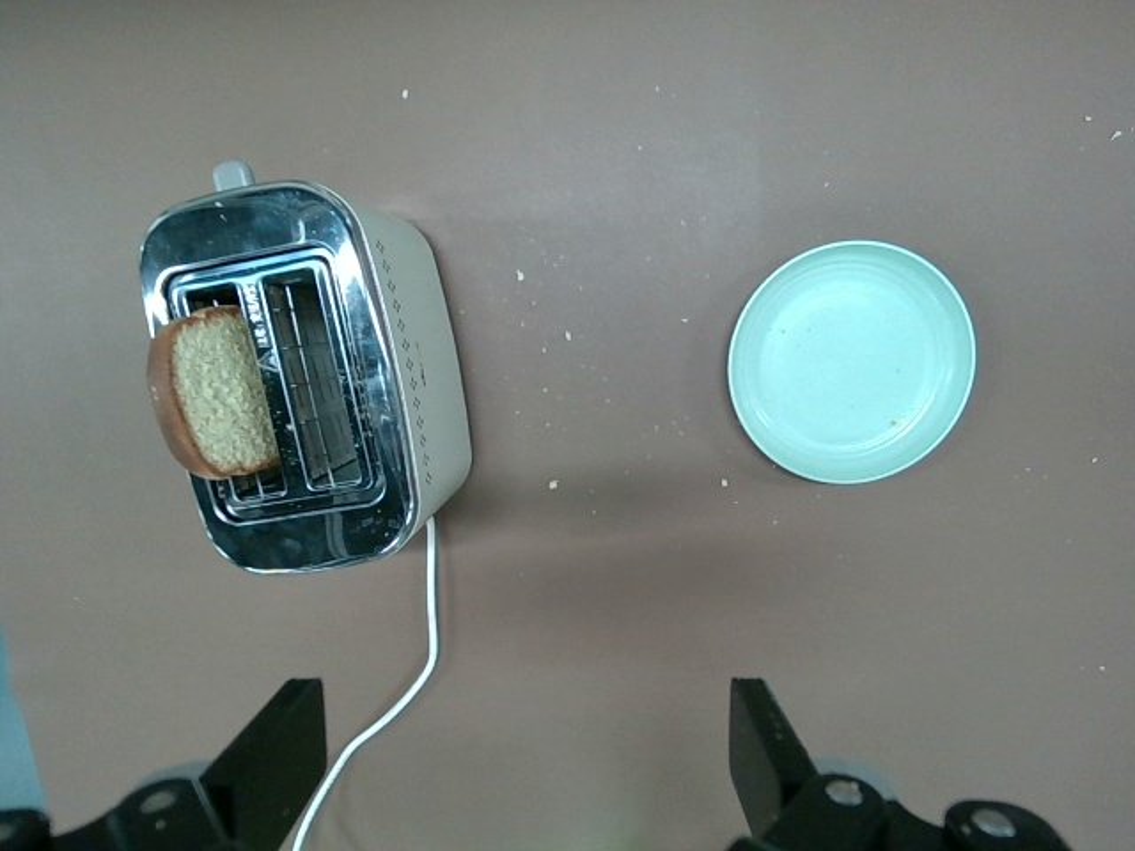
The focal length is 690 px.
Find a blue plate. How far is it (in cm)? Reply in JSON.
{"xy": [853, 350], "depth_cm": 57.3}
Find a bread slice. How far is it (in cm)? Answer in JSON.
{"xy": [210, 403], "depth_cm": 41.4}
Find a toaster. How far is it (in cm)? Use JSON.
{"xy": [332, 282], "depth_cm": 42.2}
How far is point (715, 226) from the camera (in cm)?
57.0
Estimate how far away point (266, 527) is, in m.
0.45
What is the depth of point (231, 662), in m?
0.67
